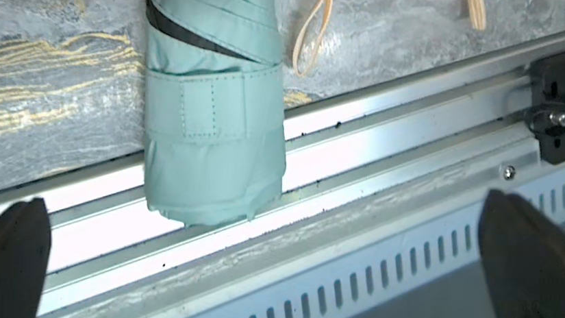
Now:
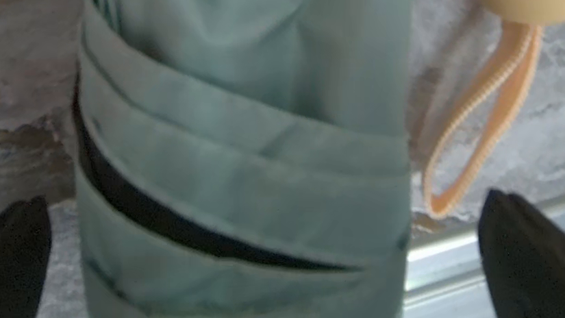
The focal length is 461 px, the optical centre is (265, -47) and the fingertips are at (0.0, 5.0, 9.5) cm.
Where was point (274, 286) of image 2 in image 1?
[227, 63]
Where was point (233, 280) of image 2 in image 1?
[211, 60]
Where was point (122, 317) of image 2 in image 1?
[168, 77]
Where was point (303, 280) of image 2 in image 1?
[237, 62]
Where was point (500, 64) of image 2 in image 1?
out of view
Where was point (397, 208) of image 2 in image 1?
[273, 42]
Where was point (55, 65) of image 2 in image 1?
[130, 3]
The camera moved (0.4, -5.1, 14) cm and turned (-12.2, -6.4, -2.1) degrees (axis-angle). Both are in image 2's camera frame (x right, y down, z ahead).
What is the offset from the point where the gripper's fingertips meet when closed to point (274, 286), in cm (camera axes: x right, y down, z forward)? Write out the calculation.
Match in image 1: (227, 63)
Lens distortion: small
Corrected for the turn = (227, 63) rotated by (12.2, 6.4, 2.1) degrees = (277, -38)
Parallax in y = -38 - 286 = -324 px
Pixels from centre = -38 - (-47) = 9 px
Depth = (focal length * move down - pixels from centre * move ahead) / parallax = (461 * (-5.1) - 9 * 14) / (-324) = (-2351.1 - 126) / (-324) = -2477.1 / (-324) = 7.6 cm
Right of the camera: about 0.2 cm
Down from the camera: about 5.2 cm
From the fingertips = (right, down, depth) - fingertips = (0.2, 5.2, 7.6) - (0.0, 5.0, 9.5) = (0.2, 0.2, -1.9) cm
Between the fingers? yes
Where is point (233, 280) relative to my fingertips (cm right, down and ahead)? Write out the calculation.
Match in image 1: (211, 60)
Lens distortion: small
Corrected for the turn = (211, 60) rotated by (12.2, 6.4, 2.1) degrees = (262, -42)
Parallax in y = -42 - 280 = -322 px
Pixels from centre = -42 - (-47) = 5 px
Depth = (focal length * move down - pixels from centre * move ahead) / parallax = (461 * (-5.1) - 5 * 14) / (-322) = (-2351.1 - 70) / (-322) = -2421.1 / (-322) = 7.5 cm
Right of the camera: about -0.5 cm
Down from the camera: about 5.0 cm
From the fingertips = (right, down, depth) - fingertips = (-0.5, 5.0, 7.5) - (0.0, 5.0, 9.5) = (-0.5, 0.0, -2.0) cm
Between the fingers? yes
